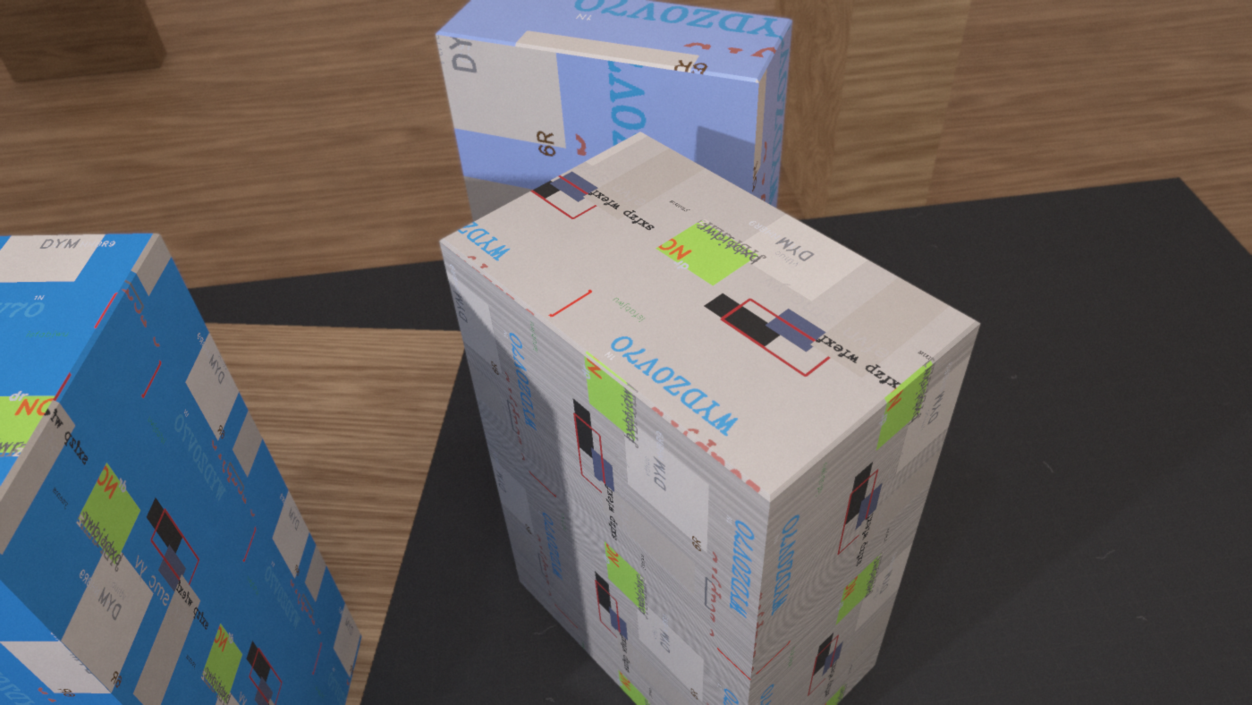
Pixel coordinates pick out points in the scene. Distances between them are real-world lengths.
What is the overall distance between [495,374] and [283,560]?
8.1 centimetres

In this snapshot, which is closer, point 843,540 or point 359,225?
point 843,540

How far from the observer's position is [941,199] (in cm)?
155.6

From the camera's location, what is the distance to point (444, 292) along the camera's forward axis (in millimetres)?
451

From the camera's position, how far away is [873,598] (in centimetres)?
26.1

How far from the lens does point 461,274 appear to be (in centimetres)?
22.7

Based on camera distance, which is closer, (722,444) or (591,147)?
(722,444)

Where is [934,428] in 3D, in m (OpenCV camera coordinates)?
(0.071, 0.018, 0.217)

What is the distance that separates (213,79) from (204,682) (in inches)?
78.43

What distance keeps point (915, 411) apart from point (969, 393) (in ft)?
0.683

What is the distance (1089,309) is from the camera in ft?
1.388

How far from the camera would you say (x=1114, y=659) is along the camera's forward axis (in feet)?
1.012

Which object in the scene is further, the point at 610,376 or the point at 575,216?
the point at 575,216

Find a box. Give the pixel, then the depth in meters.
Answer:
(703, 425), 0.182 meters

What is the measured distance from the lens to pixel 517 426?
25.3 cm

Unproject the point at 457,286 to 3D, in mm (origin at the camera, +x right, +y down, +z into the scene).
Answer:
(-42, -16, 234)

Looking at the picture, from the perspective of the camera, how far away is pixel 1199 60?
1825 millimetres

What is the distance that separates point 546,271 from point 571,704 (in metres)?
0.160
